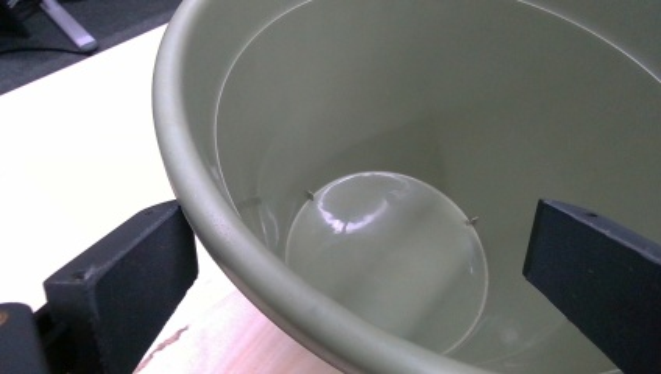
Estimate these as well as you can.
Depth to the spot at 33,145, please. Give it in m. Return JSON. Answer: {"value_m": 0.325}
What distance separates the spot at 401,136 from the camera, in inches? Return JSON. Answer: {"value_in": 8.2}
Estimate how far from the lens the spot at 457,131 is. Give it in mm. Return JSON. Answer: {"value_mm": 202}
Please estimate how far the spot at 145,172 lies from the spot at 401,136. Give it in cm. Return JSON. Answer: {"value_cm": 24.0}
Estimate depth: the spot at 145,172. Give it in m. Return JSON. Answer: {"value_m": 0.313}
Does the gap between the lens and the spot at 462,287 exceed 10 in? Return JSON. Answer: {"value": false}
